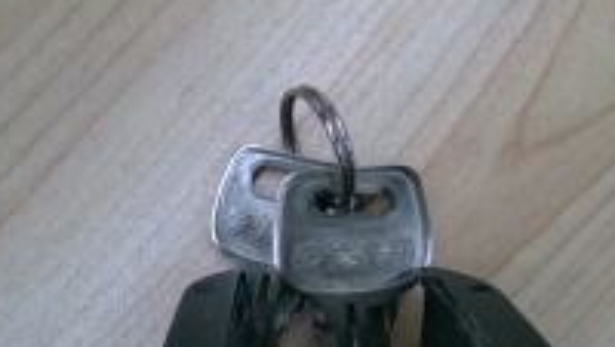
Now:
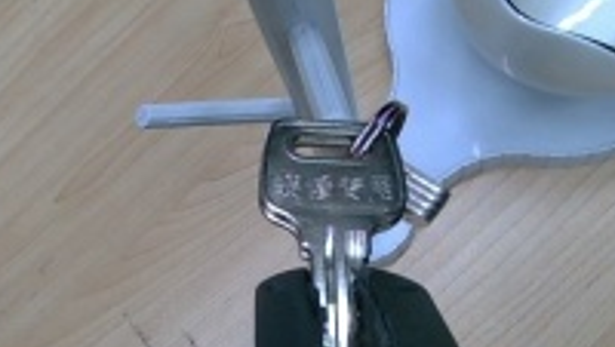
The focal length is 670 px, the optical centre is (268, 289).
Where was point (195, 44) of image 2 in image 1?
out of view
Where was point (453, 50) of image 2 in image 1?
out of view
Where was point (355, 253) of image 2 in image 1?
moved
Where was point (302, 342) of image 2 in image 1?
on the gripper
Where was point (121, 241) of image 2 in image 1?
out of view
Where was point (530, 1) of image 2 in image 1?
out of view
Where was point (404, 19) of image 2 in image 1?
out of view
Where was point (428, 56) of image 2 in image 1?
out of view
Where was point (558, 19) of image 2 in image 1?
out of view
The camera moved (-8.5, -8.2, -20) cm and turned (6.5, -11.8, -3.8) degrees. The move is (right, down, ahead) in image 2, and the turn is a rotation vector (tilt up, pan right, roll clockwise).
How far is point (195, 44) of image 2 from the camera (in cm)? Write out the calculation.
Match in image 1: out of view, so can't triangulate
Depth ≈ 38.2 cm
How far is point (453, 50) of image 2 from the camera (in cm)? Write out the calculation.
Match in image 1: out of view, so can't triangulate
Depth ≈ 33.7 cm
